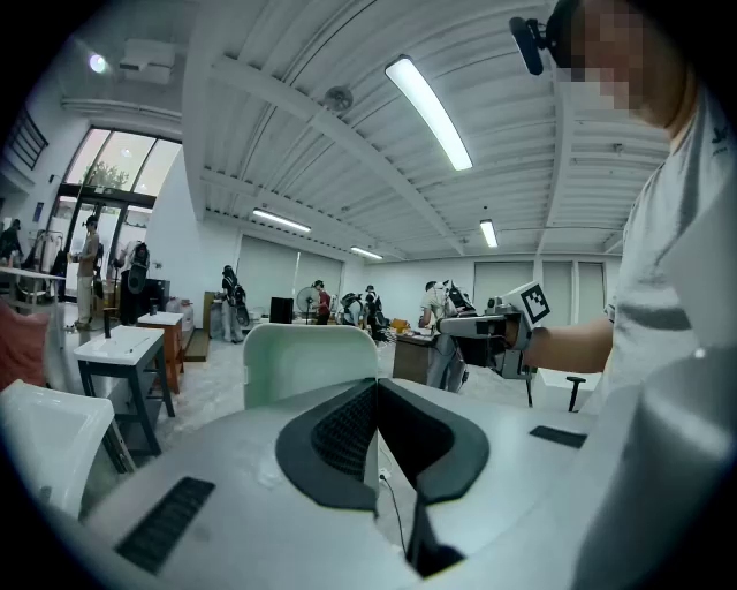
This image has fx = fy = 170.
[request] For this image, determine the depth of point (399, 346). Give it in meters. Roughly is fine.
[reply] 2.4 metres
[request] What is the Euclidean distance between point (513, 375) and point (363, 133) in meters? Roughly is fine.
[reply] 2.2 metres
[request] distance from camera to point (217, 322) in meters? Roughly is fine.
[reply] 3.1 metres
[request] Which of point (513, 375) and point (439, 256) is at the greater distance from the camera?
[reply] point (439, 256)
